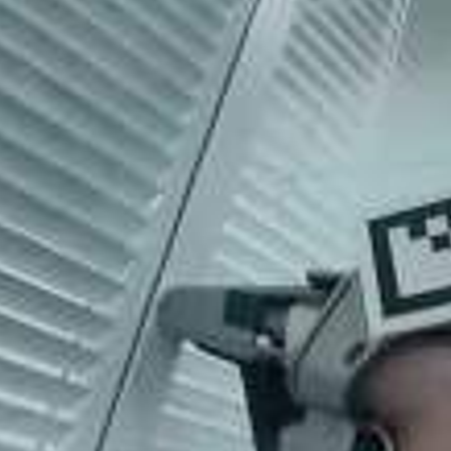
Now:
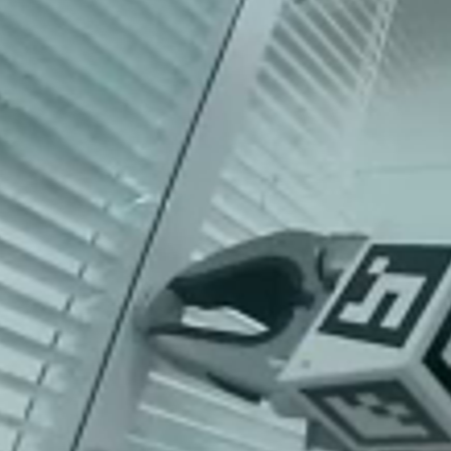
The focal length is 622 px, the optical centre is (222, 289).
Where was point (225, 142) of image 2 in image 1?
[244, 140]
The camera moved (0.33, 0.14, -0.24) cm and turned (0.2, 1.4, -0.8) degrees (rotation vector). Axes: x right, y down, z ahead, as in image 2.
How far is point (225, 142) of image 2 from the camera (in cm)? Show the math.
Match in image 1: (244, 140)
Lens distortion: small
With the camera's turn undone = (244, 140) rotated by (-0.2, -1.4, 0.8) degrees = (231, 143)
Disparity in x = 231 − 225 = 6 px, too small to triangulate
Depth ≈ 41.5 cm
